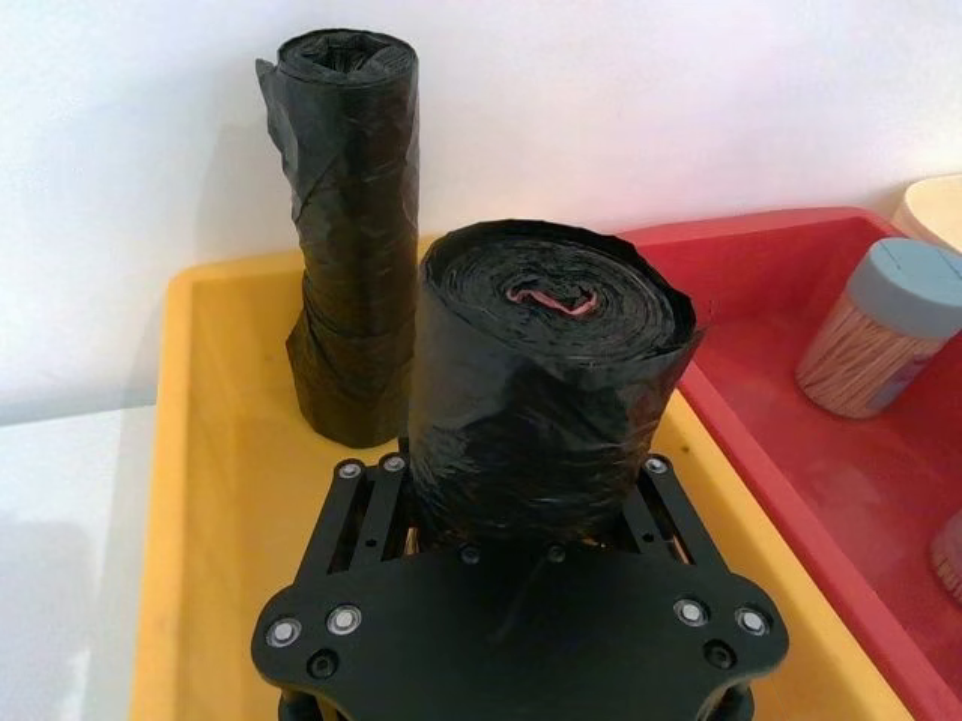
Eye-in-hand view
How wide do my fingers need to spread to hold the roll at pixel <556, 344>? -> The roll at pixel <556, 344> is roughly 0.048 metres across.
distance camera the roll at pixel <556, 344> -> The roll at pixel <556, 344> appears at a camera distance of 0.099 metres.
